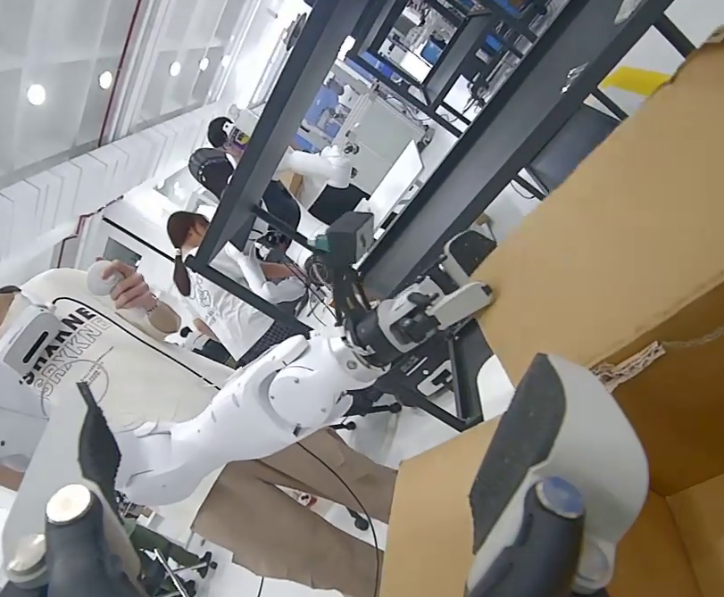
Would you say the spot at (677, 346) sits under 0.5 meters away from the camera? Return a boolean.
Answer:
True
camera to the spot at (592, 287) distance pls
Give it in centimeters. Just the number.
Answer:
29.7
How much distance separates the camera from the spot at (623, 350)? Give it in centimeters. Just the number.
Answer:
27.3
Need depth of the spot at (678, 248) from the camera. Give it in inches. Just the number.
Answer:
10.3
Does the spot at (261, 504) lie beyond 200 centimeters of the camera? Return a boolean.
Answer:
False
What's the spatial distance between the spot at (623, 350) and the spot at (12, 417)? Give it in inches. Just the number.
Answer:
21.7
